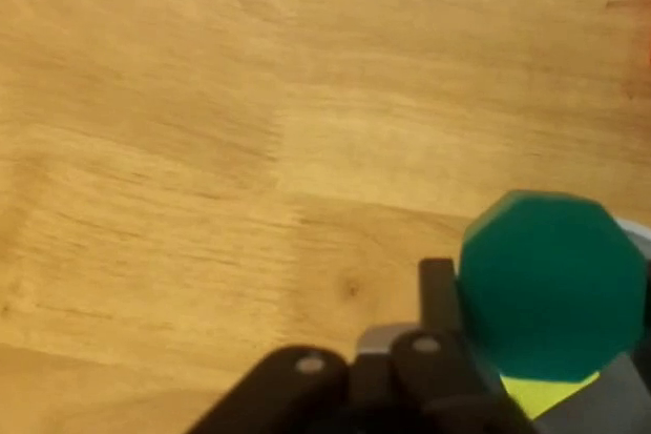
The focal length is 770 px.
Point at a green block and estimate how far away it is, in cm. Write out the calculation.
Position in the image: (550, 256)
Edge pixels: (458, 280), (645, 293)
Size in the image = √((645 − 458)² + (293 − 280)²) = 187 px
Real size ≈ 3.7 cm
Depth = focal length × real size ÷ size in the image = 770 × 3.7 ÷ 187 = 15.2 cm
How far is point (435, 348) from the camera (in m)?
0.125
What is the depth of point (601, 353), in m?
0.156
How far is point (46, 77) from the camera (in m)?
0.306
